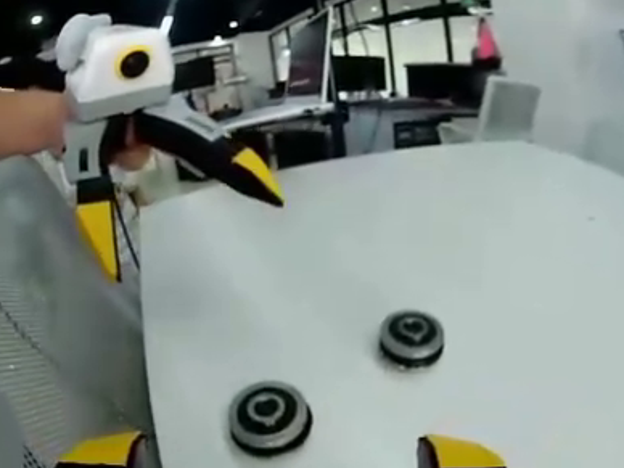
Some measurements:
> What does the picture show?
Two round black and silver objects with heart-like marks sit on a white table in an office, with a hand holding another black, white and yellow gripper at the left.
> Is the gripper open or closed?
The gripper is open, with its two yellow-tipped fingers spread apart.
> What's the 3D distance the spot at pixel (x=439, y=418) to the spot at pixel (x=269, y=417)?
0.095 m
